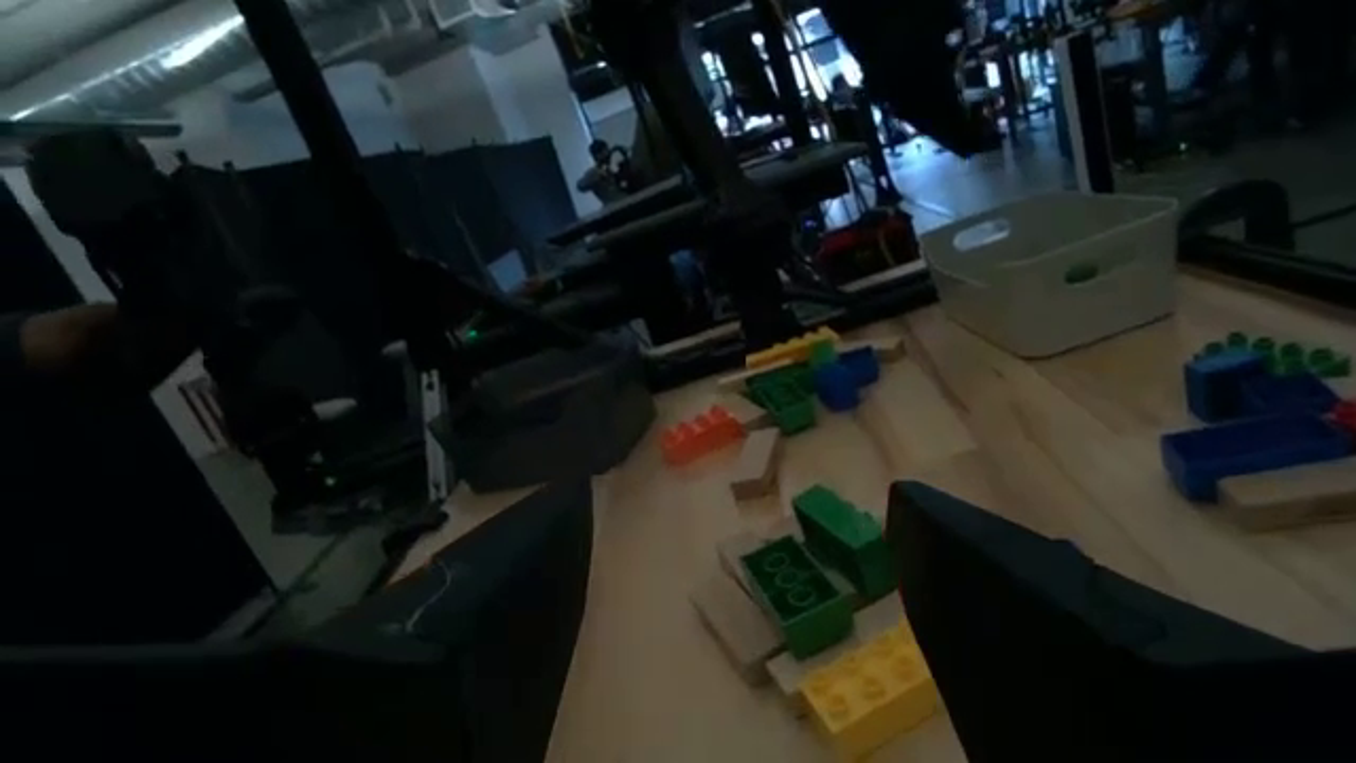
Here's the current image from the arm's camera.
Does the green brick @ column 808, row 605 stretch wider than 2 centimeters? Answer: yes
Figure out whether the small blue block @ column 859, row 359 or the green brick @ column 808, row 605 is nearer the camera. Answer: the green brick
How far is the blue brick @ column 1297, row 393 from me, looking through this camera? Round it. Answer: roughly 35 centimeters
